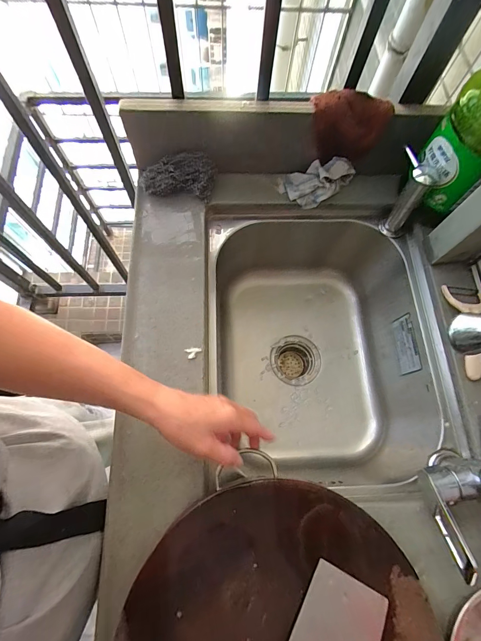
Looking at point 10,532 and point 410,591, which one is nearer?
point 10,532

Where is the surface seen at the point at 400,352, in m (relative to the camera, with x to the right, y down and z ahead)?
(0.284, 0.058, 0.554)

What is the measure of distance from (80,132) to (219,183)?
3.361 feet

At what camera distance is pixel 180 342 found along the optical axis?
17.87 inches

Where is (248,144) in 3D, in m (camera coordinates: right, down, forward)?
(0.013, -0.289, 0.513)

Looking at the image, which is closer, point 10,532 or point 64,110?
point 10,532

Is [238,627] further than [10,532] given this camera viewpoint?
Yes

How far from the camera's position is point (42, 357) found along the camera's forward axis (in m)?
0.291

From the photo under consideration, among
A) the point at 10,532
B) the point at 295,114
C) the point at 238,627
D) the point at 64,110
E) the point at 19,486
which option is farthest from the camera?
the point at 64,110

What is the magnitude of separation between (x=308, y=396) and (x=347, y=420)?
0.088 m

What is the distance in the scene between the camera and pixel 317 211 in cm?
56.2

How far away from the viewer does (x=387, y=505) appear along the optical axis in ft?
1.317

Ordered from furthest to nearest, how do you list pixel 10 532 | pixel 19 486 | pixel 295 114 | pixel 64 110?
pixel 64 110 > pixel 295 114 > pixel 19 486 > pixel 10 532

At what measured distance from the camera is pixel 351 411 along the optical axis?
0.637 metres

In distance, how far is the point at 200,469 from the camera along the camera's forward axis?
1.306ft

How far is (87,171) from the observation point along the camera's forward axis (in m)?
1.396

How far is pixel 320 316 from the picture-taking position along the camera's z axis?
0.712 meters

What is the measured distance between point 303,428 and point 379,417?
0.157m

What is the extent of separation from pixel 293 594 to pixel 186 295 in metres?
0.383

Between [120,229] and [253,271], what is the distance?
135.1 centimetres

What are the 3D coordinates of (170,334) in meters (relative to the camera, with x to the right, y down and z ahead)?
(-0.103, 0.021, 0.457)

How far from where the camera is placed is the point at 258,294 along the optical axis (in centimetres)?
69.9

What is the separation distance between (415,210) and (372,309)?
0.686 ft
